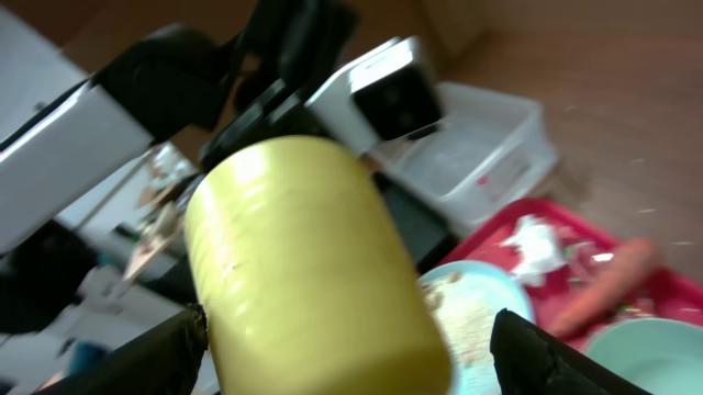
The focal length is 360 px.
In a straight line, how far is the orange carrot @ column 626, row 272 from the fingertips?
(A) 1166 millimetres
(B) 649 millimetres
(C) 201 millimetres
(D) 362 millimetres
D
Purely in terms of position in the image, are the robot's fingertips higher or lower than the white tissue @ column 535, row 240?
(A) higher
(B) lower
B
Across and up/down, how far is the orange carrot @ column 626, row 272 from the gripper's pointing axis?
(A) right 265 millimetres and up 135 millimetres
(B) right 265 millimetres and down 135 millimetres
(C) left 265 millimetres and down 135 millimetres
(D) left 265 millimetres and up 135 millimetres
B
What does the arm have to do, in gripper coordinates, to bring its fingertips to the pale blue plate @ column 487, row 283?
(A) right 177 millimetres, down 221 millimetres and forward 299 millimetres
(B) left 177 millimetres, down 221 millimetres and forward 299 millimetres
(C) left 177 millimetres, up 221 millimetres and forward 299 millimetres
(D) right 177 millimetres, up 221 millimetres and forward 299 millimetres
A
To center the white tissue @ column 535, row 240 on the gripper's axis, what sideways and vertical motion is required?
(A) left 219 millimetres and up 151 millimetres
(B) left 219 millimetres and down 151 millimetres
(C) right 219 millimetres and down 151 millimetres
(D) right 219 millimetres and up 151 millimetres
C
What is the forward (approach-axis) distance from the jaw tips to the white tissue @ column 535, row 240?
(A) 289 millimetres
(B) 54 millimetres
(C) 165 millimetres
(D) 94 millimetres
A
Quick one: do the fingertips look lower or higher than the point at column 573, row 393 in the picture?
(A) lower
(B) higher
B
